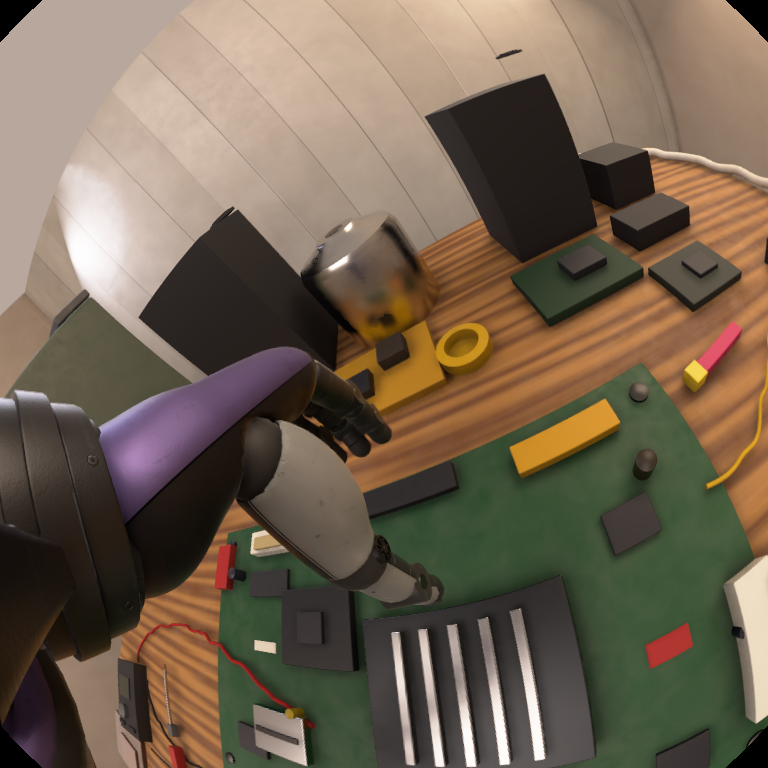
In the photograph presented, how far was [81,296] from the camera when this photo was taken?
2.402 ft

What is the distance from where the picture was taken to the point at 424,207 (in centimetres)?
159.3

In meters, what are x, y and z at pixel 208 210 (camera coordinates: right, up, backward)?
(-1.045, 1.033, -1.437)

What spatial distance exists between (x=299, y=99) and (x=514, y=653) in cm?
202.3

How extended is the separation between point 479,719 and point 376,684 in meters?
0.128

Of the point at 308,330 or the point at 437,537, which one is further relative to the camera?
the point at 308,330

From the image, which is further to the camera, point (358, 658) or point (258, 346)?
point (258, 346)

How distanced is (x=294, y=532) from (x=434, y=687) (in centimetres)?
27.5

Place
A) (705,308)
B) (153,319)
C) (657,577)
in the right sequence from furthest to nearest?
1. (153,319)
2. (705,308)
3. (657,577)

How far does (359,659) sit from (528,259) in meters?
0.779

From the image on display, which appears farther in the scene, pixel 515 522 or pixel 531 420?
pixel 531 420

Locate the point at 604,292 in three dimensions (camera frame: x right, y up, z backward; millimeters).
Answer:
(371, 154, -413)

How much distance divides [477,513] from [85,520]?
379 mm

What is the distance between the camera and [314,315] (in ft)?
2.548

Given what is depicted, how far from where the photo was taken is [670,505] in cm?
21.1

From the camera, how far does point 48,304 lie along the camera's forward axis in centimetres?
152.3

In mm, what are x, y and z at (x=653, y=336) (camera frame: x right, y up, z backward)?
(400, 71, -334)

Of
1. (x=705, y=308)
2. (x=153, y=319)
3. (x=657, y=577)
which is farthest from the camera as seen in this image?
(x=153, y=319)

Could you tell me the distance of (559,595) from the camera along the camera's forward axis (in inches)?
8.51

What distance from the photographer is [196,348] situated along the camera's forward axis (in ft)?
2.135

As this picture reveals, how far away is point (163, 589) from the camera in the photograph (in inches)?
2.82

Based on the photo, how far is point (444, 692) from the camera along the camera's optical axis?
203 millimetres

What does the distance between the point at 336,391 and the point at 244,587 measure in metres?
0.505
